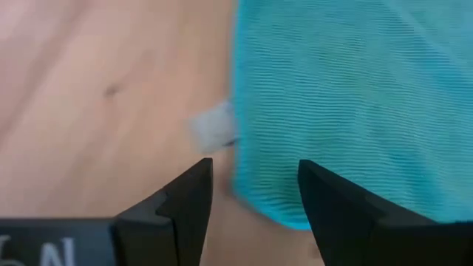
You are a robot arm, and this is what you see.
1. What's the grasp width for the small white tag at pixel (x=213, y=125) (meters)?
Approximately 0.023 m.
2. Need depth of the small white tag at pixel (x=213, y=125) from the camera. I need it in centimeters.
Approximately 11.7 cm.
